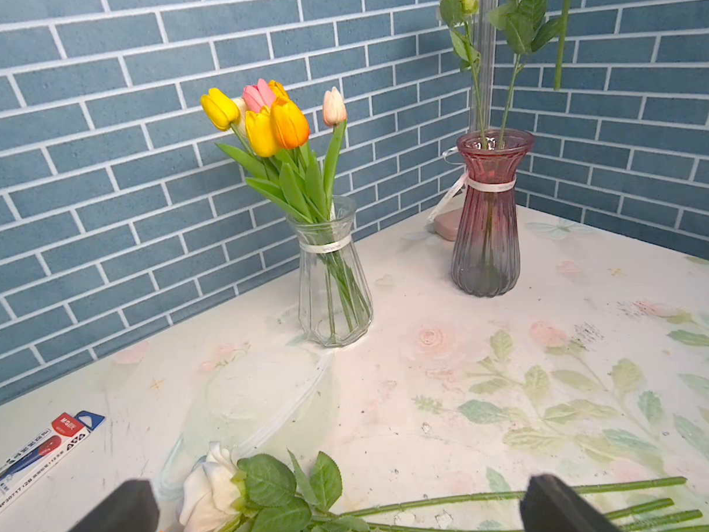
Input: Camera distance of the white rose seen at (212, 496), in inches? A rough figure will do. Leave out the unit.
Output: 13
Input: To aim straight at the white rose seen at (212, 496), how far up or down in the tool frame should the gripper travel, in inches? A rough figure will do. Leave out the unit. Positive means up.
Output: -9
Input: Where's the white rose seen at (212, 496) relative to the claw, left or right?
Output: left
